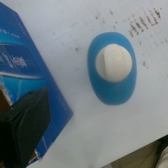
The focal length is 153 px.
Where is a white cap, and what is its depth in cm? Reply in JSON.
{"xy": [114, 63], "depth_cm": 12.8}
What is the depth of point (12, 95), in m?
0.169
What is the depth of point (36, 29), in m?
0.317
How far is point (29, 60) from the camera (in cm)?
25.8
